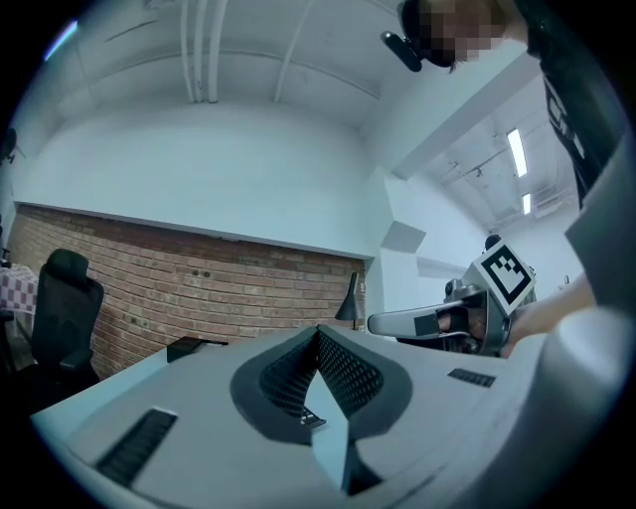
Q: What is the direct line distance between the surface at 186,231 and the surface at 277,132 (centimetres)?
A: 105.3 cm.
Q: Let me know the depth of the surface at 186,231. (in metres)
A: 0.680 m.
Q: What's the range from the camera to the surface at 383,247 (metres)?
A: 1.003 m.
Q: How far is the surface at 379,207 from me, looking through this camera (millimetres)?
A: 1039 mm.
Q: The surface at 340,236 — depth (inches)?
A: 38.1 in.
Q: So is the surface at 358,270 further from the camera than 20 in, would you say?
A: Yes.
